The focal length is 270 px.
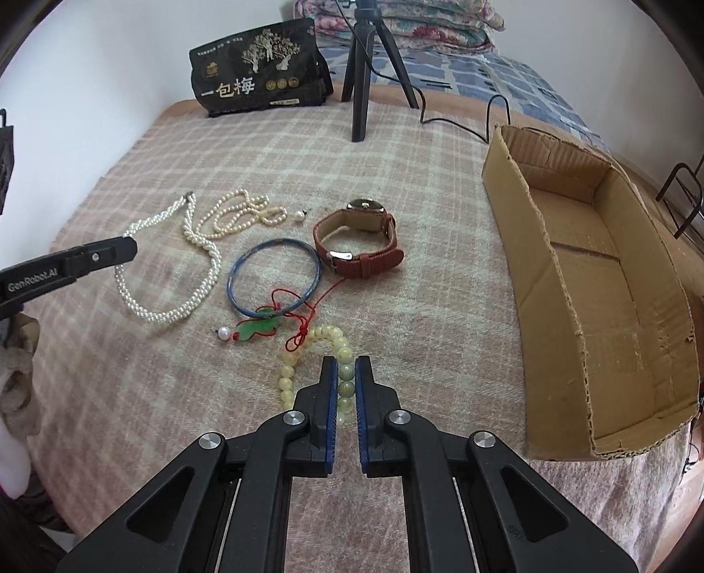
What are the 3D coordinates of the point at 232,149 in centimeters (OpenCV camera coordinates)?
(-15.0, -17.5, 29.2)

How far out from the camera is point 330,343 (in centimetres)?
16.2

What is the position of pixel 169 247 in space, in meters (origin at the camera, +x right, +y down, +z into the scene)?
(-0.171, -0.038, 0.214)

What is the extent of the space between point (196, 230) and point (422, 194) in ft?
0.685

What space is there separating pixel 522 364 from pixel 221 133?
0.448 meters

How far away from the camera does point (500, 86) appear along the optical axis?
48.1 centimetres

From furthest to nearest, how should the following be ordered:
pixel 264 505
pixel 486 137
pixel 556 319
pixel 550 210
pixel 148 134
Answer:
pixel 148 134
pixel 486 137
pixel 550 210
pixel 556 319
pixel 264 505

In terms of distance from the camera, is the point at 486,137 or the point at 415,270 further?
the point at 486,137

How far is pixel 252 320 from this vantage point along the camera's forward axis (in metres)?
0.167

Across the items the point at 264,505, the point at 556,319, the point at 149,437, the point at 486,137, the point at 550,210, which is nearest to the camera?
the point at 264,505

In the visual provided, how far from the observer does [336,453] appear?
12.9 cm

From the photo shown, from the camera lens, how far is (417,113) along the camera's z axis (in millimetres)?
316

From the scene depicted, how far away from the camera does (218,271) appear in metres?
0.195

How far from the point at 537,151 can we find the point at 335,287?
232 mm

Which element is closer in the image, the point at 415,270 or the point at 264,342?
the point at 264,342

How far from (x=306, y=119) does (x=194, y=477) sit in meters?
0.388

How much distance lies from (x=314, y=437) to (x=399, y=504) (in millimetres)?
92

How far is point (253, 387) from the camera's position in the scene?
15.0cm

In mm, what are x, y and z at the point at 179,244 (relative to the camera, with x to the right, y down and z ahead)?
(-159, -40, 215)

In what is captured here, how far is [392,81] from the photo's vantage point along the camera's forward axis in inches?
17.52

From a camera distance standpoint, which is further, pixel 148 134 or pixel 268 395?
pixel 148 134

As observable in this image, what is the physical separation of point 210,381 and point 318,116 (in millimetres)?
343

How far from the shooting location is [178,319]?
0.175m
